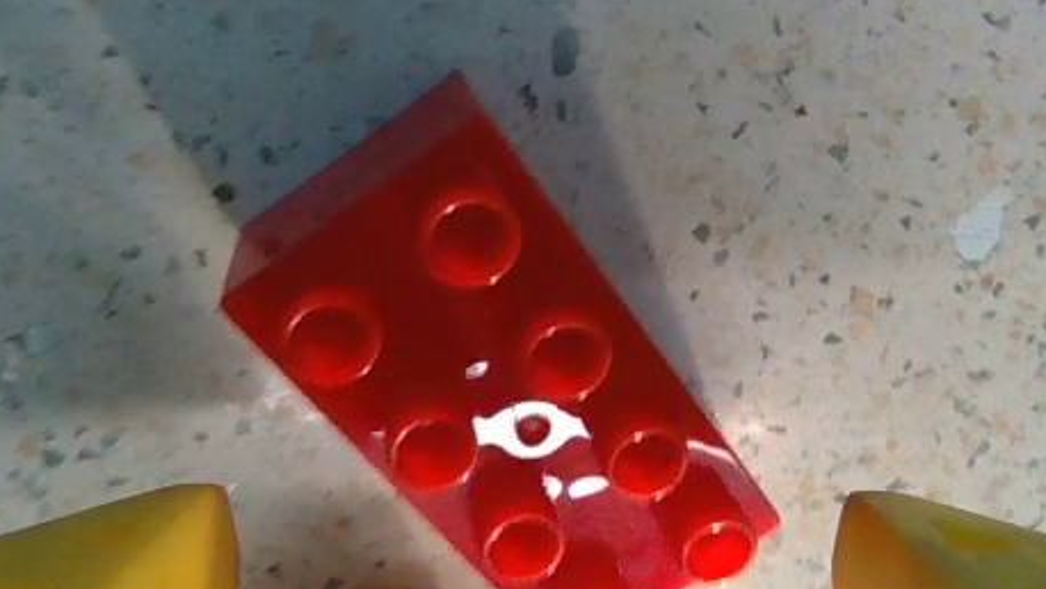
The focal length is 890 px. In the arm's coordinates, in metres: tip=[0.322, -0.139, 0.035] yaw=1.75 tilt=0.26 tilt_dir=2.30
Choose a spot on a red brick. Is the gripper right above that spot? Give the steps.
Red brick: pixel (501, 396)
Where the gripper would land: (531, 534)
Offset right in the picture ≈ -0.002 m
Offset up in the picture ≈ 0.016 m
Picture right, in the arm's axes = (cos(yaw), sin(yaw)) = (cos(1.75), sin(1.75)) = (-0.178, 0.984)
Picture up, in the arm's axes = (-sin(yaw), cos(yaw)) = (-0.984, -0.178)
Move = offset right × picture right + offset up × picture up = -0.002 × (-0.178, 0.984) + 0.016 × (-0.984, -0.178) = (-0.015, -0.005) m
New position = tip + move = (0.322, -0.139) + (-0.015, -0.005) = (0.307, -0.144) m
Length of the move = √((-0.015)² + (-0.005)²) = 0.016 m
Lined up (within 0.02 m)? 0.016 < 0.02, so yes
